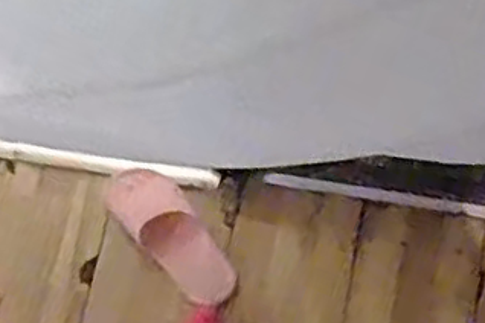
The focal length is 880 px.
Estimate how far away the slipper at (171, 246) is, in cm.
134.3
